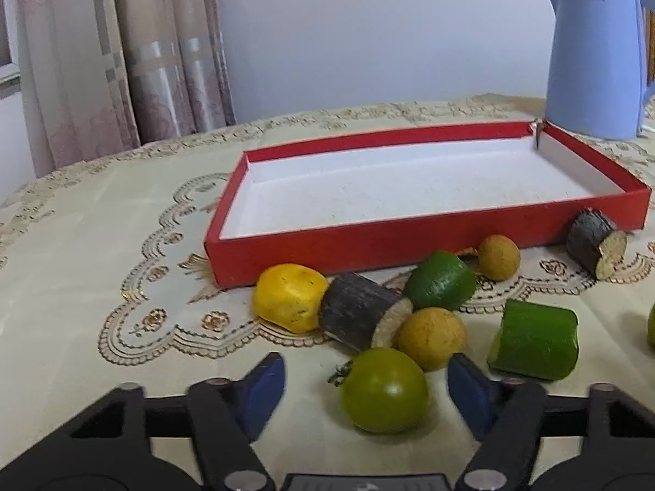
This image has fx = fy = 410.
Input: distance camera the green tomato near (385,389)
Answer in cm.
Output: 14.5 cm
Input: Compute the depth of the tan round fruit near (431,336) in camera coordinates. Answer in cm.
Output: 17.6 cm
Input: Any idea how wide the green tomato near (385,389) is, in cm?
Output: 3.5 cm
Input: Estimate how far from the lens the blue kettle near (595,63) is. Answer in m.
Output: 0.438 m
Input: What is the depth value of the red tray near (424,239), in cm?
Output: 23.8 cm
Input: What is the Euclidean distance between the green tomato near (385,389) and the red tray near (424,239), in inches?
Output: 4.5 in
